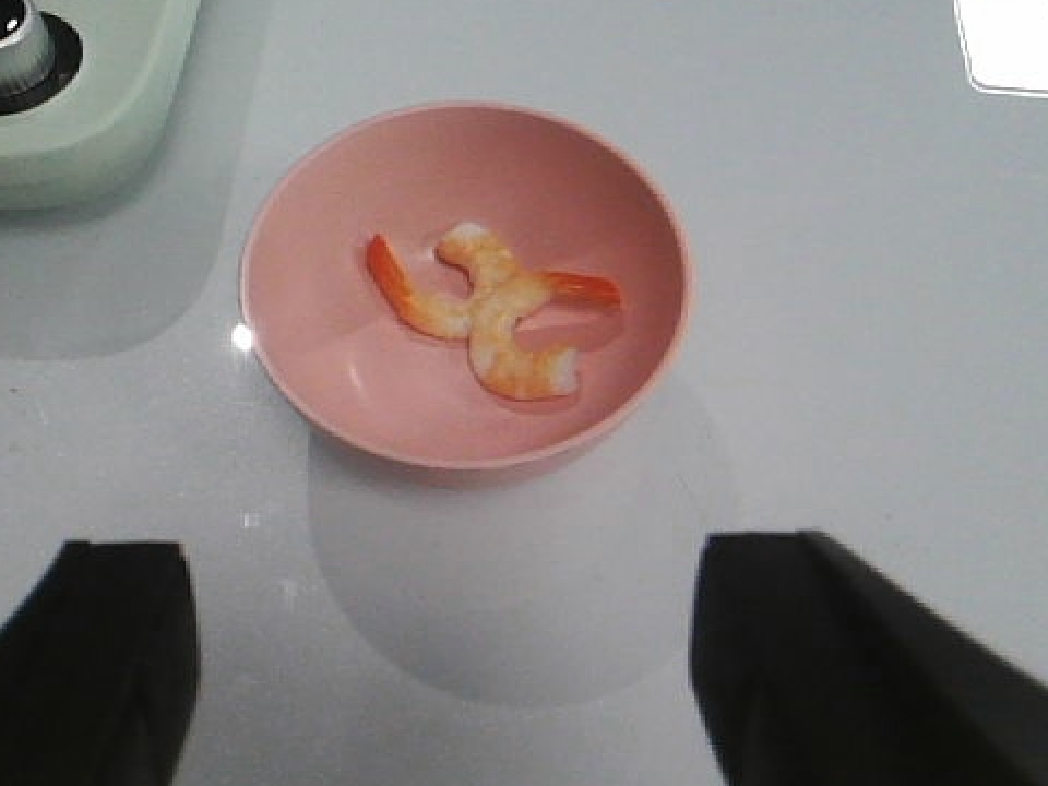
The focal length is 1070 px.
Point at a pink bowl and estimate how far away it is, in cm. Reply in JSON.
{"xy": [391, 389], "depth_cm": 35.5}
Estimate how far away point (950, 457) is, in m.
0.35
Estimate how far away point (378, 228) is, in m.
0.37
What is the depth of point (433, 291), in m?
0.37
